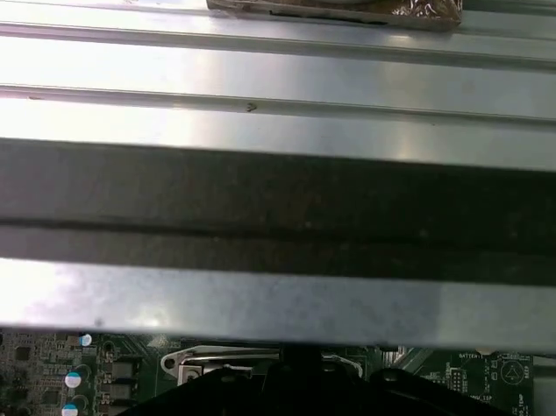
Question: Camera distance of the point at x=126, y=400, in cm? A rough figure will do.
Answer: 17 cm.

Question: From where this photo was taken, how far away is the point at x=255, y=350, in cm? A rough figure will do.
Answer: Close to 18 cm.

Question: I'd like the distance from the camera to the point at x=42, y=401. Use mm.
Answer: It's about 171 mm away.

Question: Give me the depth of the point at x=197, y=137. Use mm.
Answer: It's about 214 mm away.

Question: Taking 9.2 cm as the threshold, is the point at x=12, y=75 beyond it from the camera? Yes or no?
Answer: Yes

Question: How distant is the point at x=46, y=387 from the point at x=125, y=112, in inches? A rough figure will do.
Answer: Estimated: 6 in.

